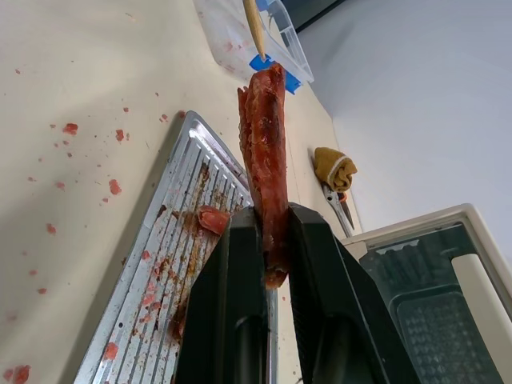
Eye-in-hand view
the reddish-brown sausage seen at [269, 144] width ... 1 centimeter
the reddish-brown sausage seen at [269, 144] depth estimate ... 9 centimeters
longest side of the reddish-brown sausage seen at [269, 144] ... 7 centimeters
